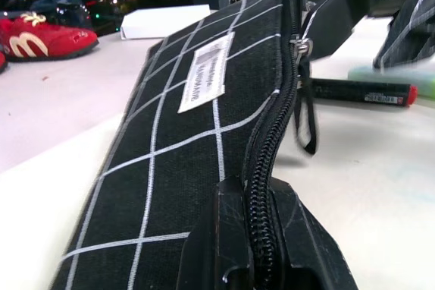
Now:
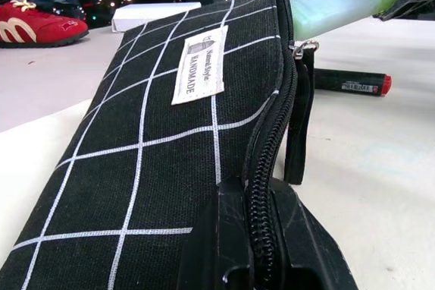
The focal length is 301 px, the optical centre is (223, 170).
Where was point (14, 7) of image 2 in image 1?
[24, 23]
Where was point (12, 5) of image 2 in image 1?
[23, 20]
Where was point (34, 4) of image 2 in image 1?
[43, 17]
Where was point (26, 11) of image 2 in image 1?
[36, 26]
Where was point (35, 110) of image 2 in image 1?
[51, 126]
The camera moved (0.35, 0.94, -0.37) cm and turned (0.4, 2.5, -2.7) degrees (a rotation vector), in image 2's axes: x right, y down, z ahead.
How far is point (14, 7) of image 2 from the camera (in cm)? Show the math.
Match in image 1: (24, 23)
Lens distortion: small
Without the rotation = (24, 23) rotated by (-0.4, -2.5, 2.7) degrees = (13, 11)
Shift in y = 11 - 7 = 4 px, too small to triangulate
Estimated depth ~ 49.9 cm
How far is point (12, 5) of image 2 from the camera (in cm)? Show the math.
Match in image 1: (23, 20)
Lens distortion: small
Without the rotation = (23, 20) rotated by (-0.4, -2.5, 2.7) degrees = (12, 8)
Shift in y = 8 - 5 = 3 px, too small to triangulate
Estimated depth ~ 50.1 cm
